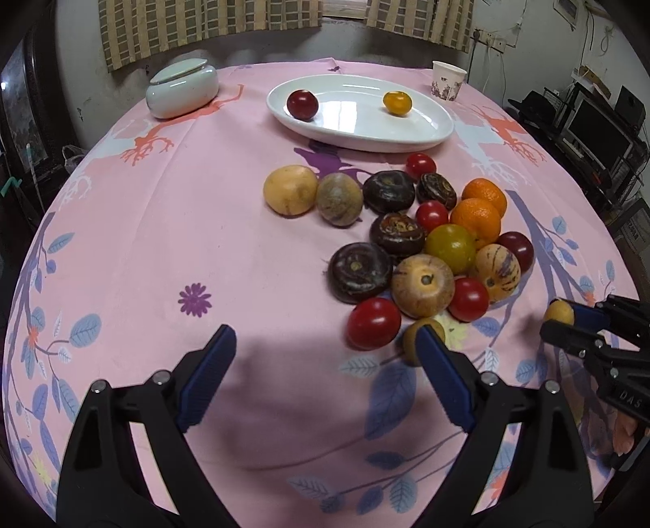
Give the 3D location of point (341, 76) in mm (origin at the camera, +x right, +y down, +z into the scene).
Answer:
(28, -316, 353)

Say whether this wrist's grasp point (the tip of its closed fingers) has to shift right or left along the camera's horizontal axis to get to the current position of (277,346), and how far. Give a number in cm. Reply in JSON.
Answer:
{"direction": "left", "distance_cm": 2.9}

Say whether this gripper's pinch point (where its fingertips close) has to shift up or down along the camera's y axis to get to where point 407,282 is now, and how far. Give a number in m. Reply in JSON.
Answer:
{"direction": "up", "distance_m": 0.020}

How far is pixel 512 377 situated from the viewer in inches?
5.05

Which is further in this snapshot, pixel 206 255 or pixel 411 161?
pixel 411 161

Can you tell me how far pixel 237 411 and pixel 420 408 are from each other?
10.8 centimetres

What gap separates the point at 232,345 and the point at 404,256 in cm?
12.4

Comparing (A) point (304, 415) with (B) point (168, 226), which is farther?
(B) point (168, 226)

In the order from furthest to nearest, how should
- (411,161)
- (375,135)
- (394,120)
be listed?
(394,120)
(375,135)
(411,161)

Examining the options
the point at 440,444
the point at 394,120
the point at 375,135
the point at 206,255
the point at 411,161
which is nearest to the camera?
the point at 440,444

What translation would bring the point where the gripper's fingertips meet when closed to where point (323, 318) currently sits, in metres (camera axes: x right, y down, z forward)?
(0.000, 0.004, 0.026)

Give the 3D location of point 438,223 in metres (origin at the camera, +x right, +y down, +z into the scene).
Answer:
(0.091, -0.028, 0.184)

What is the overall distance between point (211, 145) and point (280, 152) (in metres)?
0.092

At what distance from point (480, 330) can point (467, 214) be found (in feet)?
0.291

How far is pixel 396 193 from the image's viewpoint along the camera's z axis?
19.2cm

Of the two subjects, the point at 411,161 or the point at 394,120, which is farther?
the point at 394,120

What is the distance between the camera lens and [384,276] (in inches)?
6.01

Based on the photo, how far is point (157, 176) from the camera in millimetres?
223

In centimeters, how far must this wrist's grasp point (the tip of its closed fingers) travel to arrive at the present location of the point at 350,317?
1.7

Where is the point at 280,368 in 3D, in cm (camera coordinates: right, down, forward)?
(-2.6, 6.5, 13.6)

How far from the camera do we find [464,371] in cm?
7.4

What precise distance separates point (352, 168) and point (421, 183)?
0.070 meters

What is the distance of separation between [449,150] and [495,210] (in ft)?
0.520

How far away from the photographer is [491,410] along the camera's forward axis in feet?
0.171

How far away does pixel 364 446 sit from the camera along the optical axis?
0.110 meters

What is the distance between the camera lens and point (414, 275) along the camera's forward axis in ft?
0.472

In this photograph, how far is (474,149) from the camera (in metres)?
0.296
